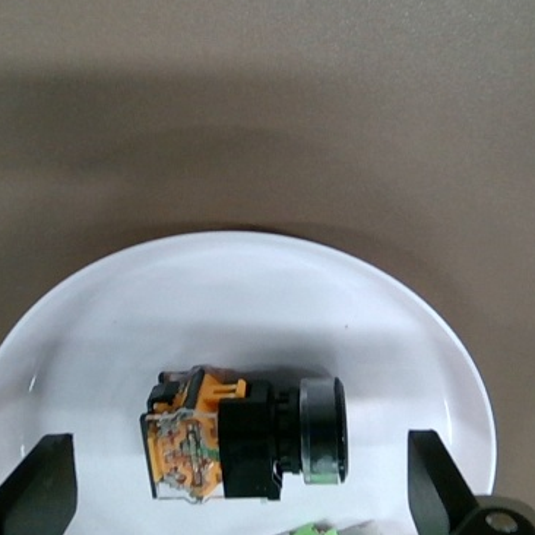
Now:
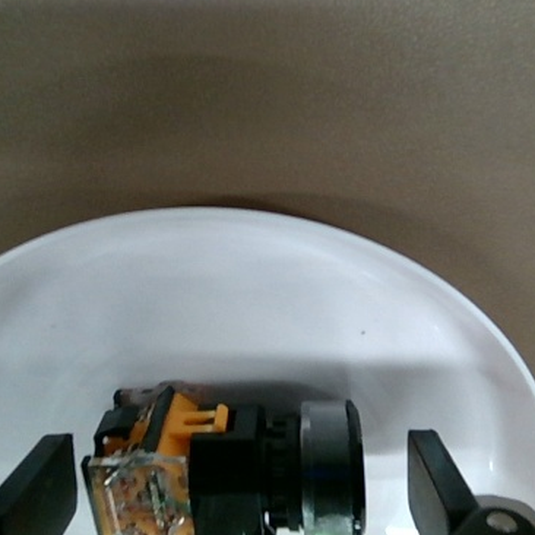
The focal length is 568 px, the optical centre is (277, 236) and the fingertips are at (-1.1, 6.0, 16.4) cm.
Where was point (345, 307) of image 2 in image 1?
[334, 307]
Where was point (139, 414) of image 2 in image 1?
[179, 388]
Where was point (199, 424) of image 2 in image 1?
[225, 393]
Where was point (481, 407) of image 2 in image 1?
[436, 380]
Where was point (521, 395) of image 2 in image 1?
[466, 376]
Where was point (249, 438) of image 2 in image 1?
[262, 402]
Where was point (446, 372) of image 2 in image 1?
[409, 356]
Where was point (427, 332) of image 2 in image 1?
[394, 326]
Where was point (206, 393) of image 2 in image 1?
[228, 374]
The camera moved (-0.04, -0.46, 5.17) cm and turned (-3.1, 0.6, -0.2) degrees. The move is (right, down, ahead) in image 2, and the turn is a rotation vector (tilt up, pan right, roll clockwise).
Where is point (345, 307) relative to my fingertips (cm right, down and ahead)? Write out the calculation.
In image 1: (334, 307)
Lens distortion: small
Without the rotation = (334, 307) rotated by (3.1, -0.6, 0.2) degrees = (328, 276)
Disparity in y = 276 - 307 = -31 px
Pixels from centre = 276 - 236 = 40 px
Depth = (focal length * move down - pixels from centre * move ahead) / disparity = (568 * (-0.46) - 40 * 5.17) / (-31) = (-261.28 - 206.8) / (-31) = -468.08 / (-31) = 15.1 cm
Right of the camera = (x - centre x) * depth / focal length = (345 - 277) * 15.1 / 568 = 1.8 cm
Down from the camera = (y - centre y) * depth / focal length = (307 - 236) * 15.1 / 568 = 1.9 cm
Offset = (right, down, depth) - fingertips = (1.8, 1.9, 15.1) - (-1.1, 6.0, 16.4) = (2.9, -4.1, -1.3) cm
If I closed now, would that point be between the fingertips? no
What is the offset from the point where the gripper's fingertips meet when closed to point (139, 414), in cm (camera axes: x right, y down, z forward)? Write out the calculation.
In image 1: (179, 388)
Lens distortion: small
Without the rotation = (179, 388) rotated by (3.1, -0.6, 0.2) degrees = (174, 355)
Disparity in y = 355 - 414 = -59 px
Pixels from centre = 355 - 236 = 119 px
Depth = (focal length * move down - pixels from centre * move ahead) / disparity = (568 * (-0.46) - 119 * 5.17) / (-59) = (-261.28 - 615.23) / (-59) = -876.51 / (-59) = 14.9 cm
Right of the camera = (x - centre x) * depth / focal length = (139 - 277) * 14.9 / 568 = -3.6 cm
Down from the camera = (y - centre y) * depth / focal length = (414 - 236) * 14.9 / 568 = 4.7 cm
Offset = (right, down, depth) - fingertips = (-3.6, 4.7, 14.9) - (-1.1, 6.0, 16.4) = (-2.5, -1.3, -1.5) cm
If I closed now, would that point be between the fingertips? maybe
